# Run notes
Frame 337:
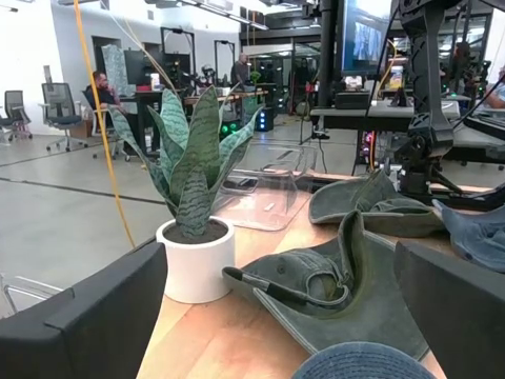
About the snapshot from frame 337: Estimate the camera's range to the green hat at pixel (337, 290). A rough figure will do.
0.4 m.
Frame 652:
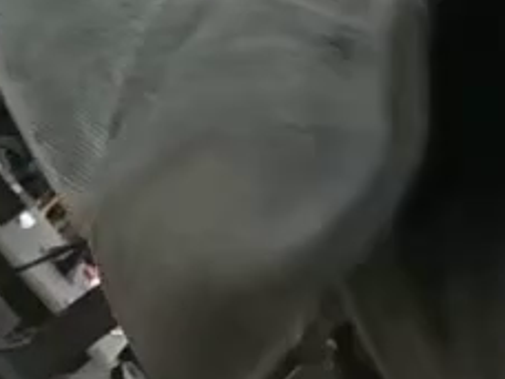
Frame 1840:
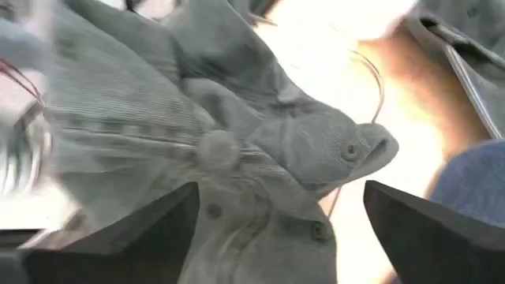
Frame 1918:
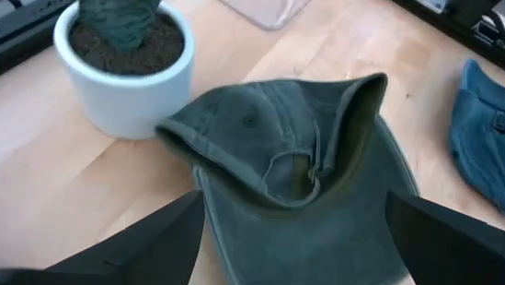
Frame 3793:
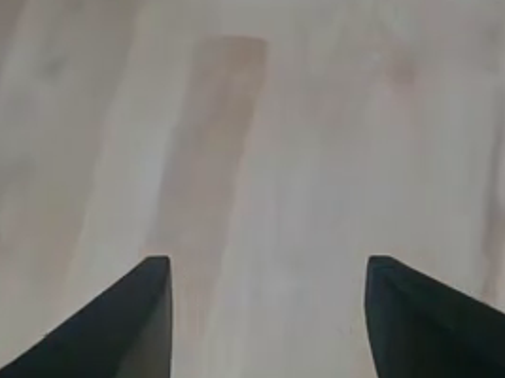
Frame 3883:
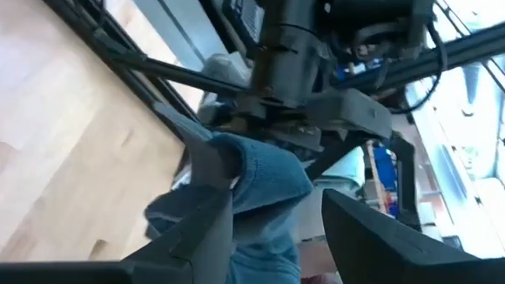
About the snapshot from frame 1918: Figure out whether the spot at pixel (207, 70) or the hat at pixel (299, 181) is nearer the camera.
The hat at pixel (299, 181).
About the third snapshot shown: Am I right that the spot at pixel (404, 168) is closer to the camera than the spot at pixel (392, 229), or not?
No.
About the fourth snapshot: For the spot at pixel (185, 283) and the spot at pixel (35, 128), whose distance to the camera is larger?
The spot at pixel (35, 128).
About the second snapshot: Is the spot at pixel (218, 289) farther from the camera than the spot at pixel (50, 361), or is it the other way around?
The spot at pixel (50, 361).
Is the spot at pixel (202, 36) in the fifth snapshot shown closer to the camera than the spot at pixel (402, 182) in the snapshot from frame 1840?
No.
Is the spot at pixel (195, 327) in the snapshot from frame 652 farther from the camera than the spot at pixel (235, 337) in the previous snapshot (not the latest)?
No.
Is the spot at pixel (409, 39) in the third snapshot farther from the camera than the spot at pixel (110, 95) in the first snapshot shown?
No.
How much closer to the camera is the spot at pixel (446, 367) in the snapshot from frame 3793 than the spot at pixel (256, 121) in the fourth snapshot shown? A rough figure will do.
0.2 m.
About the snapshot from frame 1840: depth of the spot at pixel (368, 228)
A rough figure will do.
0.2 m.
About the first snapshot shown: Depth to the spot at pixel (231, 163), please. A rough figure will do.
0.4 m.
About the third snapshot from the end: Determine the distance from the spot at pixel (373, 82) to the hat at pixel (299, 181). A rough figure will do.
0.1 m.
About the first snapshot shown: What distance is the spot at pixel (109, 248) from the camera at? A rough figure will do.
2.3 m.
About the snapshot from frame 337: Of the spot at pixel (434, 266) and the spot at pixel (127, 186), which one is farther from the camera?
The spot at pixel (127, 186).
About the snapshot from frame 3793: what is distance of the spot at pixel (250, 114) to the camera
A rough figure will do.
0.4 m.
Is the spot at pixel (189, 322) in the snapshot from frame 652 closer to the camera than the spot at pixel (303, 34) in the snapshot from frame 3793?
Yes.
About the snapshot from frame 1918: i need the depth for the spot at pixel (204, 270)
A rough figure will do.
0.2 m.
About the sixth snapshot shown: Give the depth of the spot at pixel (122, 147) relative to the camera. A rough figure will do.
0.5 m.
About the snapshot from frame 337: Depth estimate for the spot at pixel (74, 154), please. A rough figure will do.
5.0 m.
